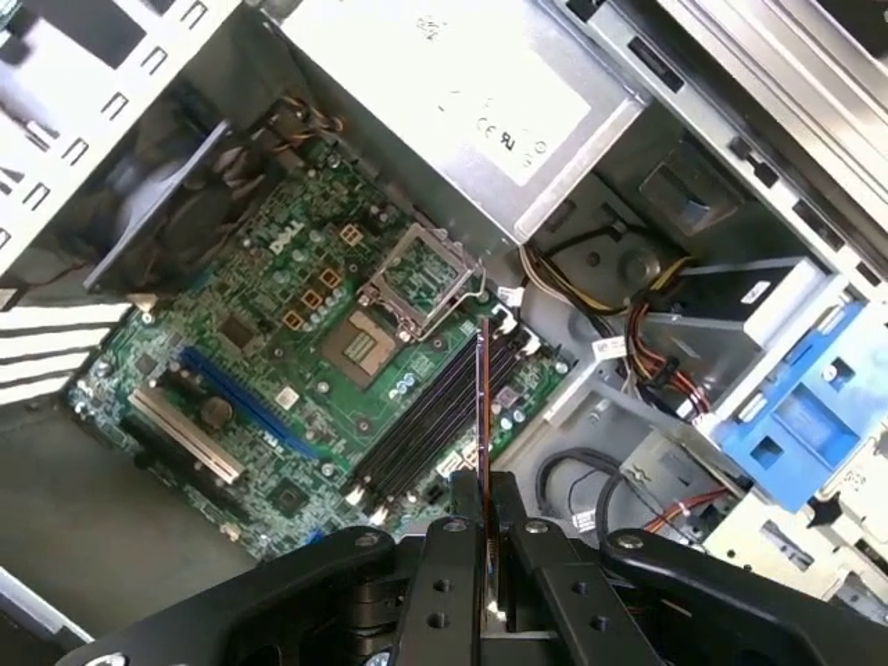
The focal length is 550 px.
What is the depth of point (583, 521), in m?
0.387
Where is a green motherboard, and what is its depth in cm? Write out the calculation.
Location: (279, 322)
Opposite edges: (185, 497), (410, 215)
Size in the image = √((410 − 185)² + (497 − 215)²) = 361 px
Real size ≈ 24.3 cm
Depth = focal length × real size / size in the image = 550 × 24.3 / 361 = 37.0 cm
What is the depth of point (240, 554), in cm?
36.9
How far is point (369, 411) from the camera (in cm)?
36.9
